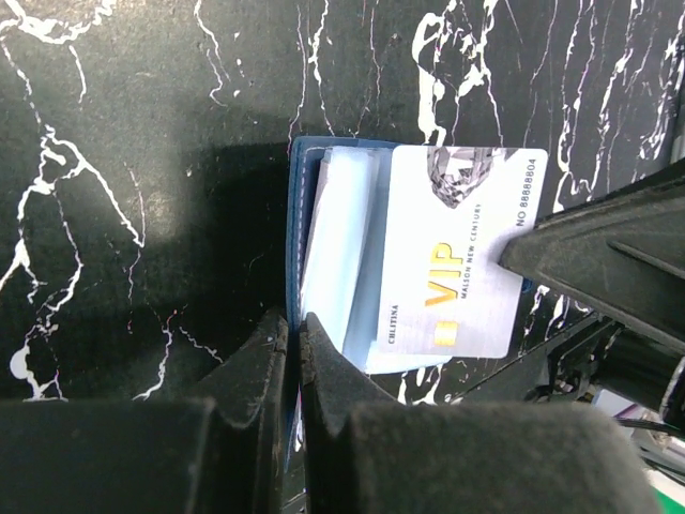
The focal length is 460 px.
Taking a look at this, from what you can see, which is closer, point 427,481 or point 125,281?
point 427,481

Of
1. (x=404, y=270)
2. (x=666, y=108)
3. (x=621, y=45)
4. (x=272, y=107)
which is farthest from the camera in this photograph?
(x=666, y=108)

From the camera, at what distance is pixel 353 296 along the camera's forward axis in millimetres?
173

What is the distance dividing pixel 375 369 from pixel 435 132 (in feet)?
0.357

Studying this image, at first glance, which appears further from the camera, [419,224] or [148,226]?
[419,224]

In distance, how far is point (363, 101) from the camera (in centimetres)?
18.0

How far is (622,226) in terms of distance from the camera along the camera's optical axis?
0.556ft

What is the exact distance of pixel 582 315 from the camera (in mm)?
412

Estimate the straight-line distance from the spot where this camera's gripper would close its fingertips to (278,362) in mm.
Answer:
52

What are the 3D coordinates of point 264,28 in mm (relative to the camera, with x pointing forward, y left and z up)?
(144, 25, 72)

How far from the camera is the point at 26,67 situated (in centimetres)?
10.5

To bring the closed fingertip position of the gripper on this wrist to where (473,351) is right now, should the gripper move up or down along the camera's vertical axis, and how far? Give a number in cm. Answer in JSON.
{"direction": "down", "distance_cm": 1.9}

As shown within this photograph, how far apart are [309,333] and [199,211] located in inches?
2.33

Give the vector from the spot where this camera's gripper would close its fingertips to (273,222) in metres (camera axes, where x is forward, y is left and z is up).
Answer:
(0.019, 0.009, 0.032)

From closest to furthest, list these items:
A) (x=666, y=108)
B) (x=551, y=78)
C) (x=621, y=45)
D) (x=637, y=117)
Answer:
(x=551, y=78) < (x=621, y=45) < (x=637, y=117) < (x=666, y=108)

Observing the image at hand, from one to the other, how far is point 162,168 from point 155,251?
26 mm

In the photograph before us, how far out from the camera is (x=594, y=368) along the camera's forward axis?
1.434 ft

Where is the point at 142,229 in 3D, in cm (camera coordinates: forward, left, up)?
(13.5, 6.1, 0.8)

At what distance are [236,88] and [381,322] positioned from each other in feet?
0.329

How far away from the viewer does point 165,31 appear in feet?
0.408

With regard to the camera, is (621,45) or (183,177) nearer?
(183,177)

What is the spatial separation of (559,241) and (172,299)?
0.448 ft

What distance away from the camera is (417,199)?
17.0cm

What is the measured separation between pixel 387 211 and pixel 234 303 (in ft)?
0.212

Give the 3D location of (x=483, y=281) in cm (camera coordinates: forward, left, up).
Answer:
(18.3, -5.4, -0.9)

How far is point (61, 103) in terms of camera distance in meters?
0.112

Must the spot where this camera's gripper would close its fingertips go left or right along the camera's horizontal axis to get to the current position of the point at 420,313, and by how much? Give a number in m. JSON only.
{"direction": "right", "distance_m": 0.046}
